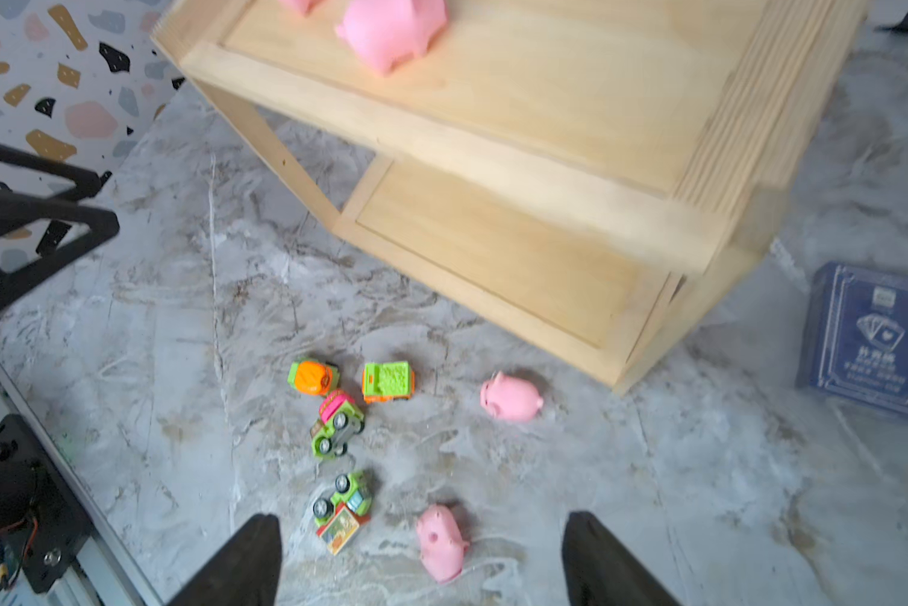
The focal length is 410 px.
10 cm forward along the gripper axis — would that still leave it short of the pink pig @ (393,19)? Yep.
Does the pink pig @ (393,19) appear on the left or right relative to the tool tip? Easy: left.
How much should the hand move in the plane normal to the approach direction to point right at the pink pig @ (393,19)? Move 1.4 cm to the left and 11.1 cm up.
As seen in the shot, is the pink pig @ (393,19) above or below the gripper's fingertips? In the shot, the pink pig @ (393,19) is above the gripper's fingertips.
